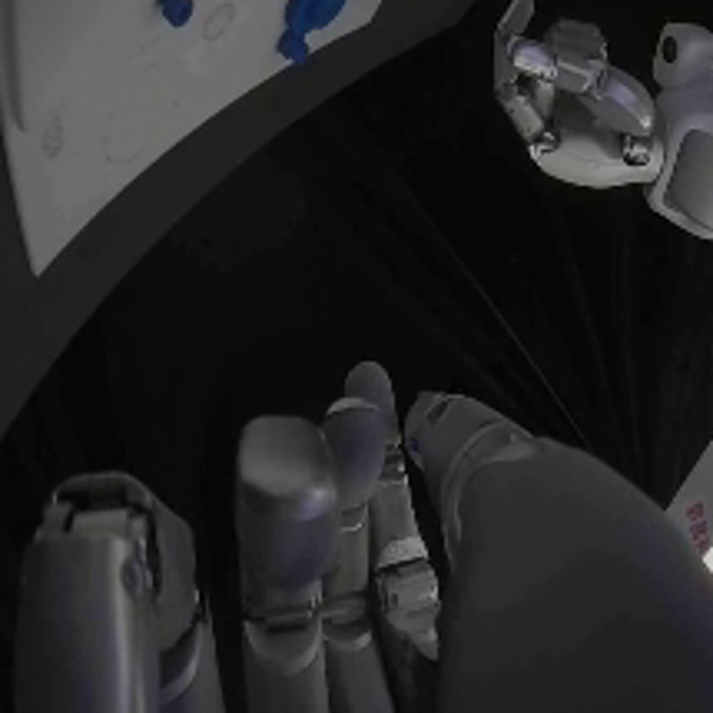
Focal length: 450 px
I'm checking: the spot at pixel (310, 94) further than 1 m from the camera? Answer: no
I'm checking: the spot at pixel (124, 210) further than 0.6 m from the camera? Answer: no
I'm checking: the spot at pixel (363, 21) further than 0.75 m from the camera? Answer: no
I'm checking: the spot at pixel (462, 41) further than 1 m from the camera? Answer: no
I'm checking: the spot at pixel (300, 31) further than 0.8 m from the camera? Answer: no
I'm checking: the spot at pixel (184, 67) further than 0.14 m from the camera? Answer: yes
